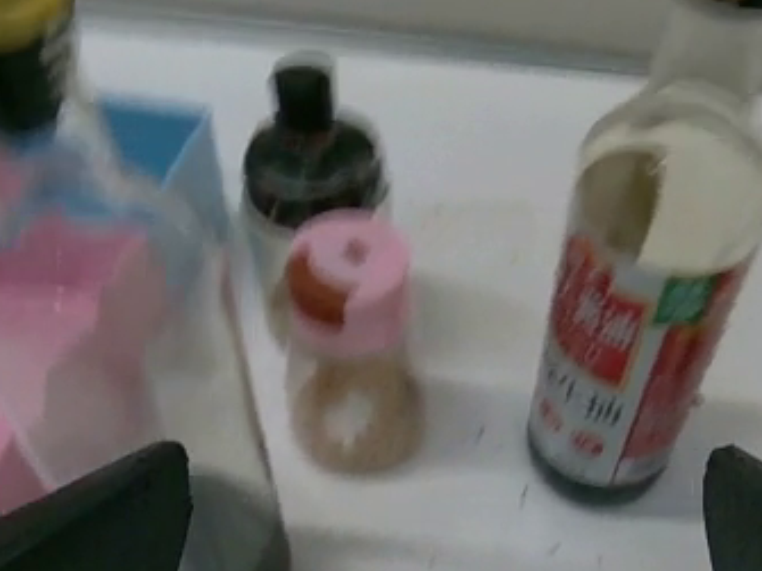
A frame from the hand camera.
In gripper-forward terms, how far away is the spice jar near <353, 390> from the tips?
approx. 5.3 inches
Gripper needs to go left or right to reach the spice jar near <353, 390>?
left
